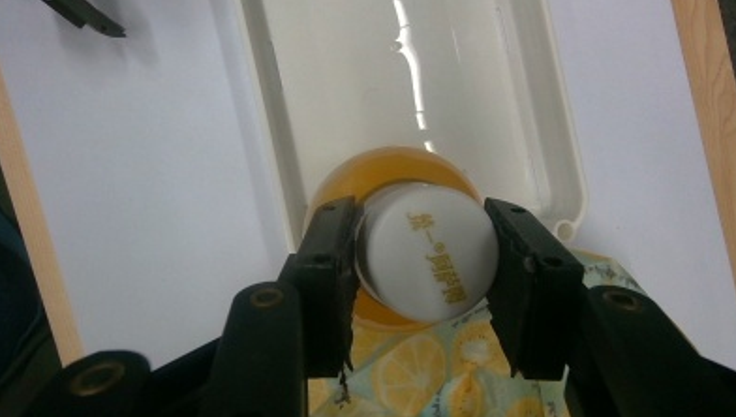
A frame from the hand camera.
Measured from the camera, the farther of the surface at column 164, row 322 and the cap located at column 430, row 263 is the surface at column 164, row 322.
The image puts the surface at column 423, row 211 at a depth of 9.0 centimeters.
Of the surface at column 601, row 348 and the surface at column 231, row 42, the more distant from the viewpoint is the surface at column 231, row 42.
